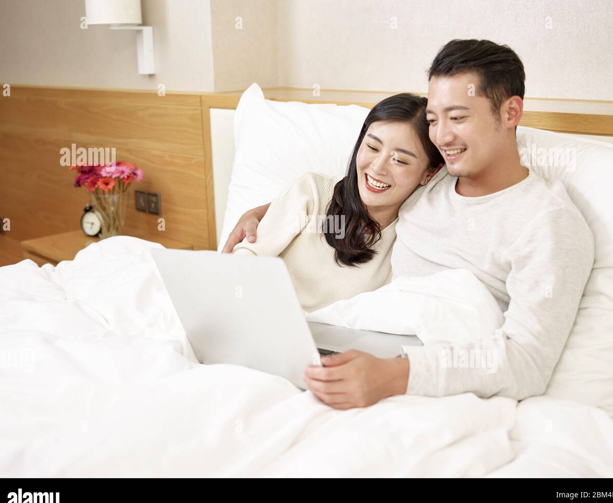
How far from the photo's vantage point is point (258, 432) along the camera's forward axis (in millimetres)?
914

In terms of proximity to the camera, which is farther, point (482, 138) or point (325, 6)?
point (325, 6)

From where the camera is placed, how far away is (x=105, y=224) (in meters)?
2.40

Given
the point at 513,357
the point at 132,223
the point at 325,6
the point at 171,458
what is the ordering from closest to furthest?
1. the point at 171,458
2. the point at 513,357
3. the point at 325,6
4. the point at 132,223

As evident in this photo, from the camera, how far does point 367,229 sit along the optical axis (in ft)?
4.84

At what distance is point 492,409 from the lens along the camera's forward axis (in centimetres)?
99

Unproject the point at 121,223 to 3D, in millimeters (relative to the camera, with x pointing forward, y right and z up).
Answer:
(2421, -686, 105)

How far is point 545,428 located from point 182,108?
1714 millimetres

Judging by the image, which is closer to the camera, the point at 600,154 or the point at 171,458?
the point at 171,458

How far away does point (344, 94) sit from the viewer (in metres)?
2.06

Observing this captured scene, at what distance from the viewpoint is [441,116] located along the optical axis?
1.24 metres

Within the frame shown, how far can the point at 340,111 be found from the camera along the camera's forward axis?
1702mm

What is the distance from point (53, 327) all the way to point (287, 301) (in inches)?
21.3

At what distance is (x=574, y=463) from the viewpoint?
0.90 metres

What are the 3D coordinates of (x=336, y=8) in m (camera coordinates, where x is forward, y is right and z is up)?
(2.18, 0.10, 0.81)

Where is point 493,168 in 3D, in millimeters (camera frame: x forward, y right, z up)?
(1266, 365, 162)

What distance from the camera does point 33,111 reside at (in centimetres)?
300

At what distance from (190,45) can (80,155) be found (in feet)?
2.63

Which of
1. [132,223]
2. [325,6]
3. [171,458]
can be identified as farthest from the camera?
[132,223]

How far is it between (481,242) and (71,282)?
0.94 m

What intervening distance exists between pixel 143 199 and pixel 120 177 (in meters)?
0.22

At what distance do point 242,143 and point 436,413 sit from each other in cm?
117

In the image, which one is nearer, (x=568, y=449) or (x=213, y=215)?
(x=568, y=449)
